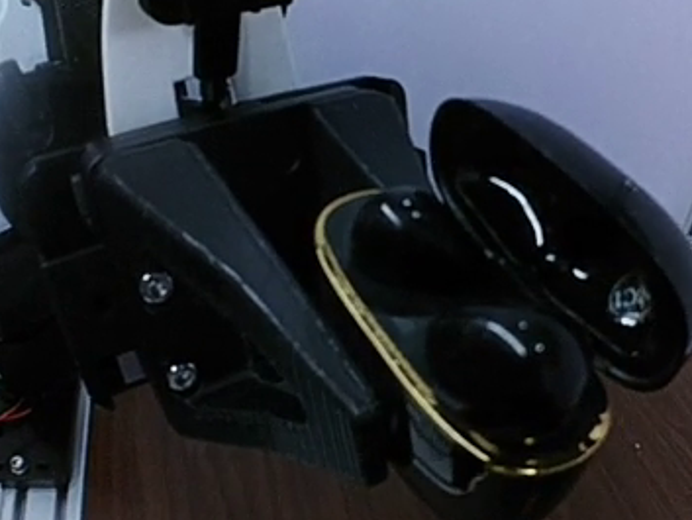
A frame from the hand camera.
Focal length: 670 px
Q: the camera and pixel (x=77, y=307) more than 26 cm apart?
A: no
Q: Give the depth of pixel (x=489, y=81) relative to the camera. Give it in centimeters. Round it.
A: 64 cm
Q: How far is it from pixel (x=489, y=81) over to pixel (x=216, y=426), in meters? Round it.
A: 0.58 m
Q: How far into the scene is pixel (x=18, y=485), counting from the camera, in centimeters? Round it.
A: 40 cm
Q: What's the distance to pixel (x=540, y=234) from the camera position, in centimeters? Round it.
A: 9 cm
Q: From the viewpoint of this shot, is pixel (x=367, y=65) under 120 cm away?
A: yes
